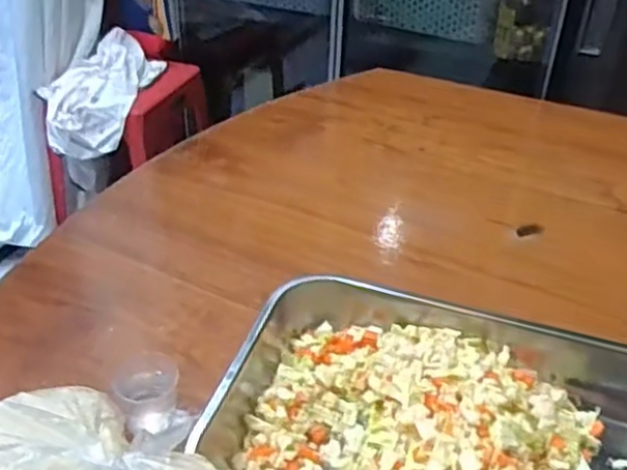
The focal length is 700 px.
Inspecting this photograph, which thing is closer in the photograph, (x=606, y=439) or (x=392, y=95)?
(x=606, y=439)

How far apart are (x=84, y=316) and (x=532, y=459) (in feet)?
0.962

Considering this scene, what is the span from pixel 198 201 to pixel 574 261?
0.297m

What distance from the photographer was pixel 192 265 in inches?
21.21

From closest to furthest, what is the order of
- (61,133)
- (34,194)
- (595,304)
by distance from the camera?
1. (595,304)
2. (61,133)
3. (34,194)

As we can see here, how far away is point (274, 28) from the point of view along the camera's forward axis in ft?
7.038

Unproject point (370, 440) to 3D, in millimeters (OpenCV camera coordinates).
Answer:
(30, 115, 406)

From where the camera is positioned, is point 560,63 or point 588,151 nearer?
point 588,151

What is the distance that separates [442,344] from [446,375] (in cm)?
2.7

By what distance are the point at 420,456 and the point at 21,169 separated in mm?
1599

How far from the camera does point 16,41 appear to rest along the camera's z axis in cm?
163.6

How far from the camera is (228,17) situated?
2.038 meters

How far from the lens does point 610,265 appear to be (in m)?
0.551

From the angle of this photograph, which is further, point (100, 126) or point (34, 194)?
point (34, 194)

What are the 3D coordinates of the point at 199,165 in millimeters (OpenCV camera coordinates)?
(-106, -65, 638)

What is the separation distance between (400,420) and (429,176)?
312 mm

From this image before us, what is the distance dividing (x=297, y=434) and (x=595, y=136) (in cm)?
46.2

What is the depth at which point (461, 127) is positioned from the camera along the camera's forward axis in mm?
730

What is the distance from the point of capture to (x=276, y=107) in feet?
2.420

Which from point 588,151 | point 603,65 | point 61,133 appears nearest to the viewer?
point 588,151

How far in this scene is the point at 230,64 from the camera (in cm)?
213.4

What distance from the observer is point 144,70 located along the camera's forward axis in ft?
5.350

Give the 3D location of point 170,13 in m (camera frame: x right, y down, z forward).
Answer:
(-0.368, -0.566, 1.742)
